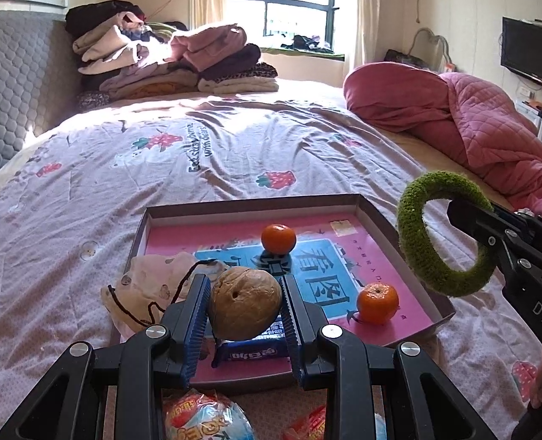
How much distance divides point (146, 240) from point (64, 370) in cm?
26.4

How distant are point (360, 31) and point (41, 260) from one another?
10.302 feet

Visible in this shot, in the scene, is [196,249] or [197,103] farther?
[197,103]

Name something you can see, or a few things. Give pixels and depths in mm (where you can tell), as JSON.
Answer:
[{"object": "blue egg-shaped toy", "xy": [209, 432], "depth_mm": 106}, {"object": "shallow pink-lined box", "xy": [382, 248], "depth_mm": 311}, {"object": "pink quilt", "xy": [484, 122]}, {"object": "crumpled cloth pouch", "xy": [150, 288], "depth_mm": 148}, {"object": "red snack wrapper", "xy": [309, 432], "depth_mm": 118}, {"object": "blue snack pack", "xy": [251, 351], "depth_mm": 179}]

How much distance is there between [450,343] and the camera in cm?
20.1

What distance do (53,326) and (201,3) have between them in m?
2.715

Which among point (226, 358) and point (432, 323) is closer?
point (226, 358)

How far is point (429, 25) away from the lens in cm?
199.0

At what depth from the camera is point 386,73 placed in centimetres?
72.6

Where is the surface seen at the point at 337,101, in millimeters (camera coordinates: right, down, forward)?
(296, -501, 1016)

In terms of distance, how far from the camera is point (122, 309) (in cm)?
14.0

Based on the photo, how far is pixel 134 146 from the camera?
50.6 centimetres

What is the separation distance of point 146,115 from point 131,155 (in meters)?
0.293

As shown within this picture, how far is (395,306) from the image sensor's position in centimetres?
21.1

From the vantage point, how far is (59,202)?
33.0 centimetres

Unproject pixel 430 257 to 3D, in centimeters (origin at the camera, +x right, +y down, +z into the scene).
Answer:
(8.4, 2.0, 11.9)

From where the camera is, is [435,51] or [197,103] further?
[435,51]

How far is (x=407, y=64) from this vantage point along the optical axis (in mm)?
2367
